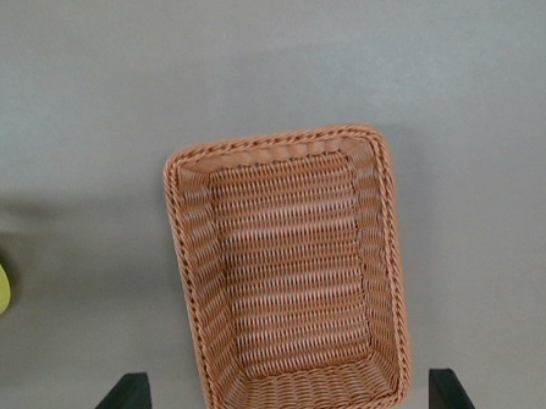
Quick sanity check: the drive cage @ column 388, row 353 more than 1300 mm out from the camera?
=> I can't tell, because I don't see any drive cage.
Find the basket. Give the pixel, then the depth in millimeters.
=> column 285, row 292, 593 mm
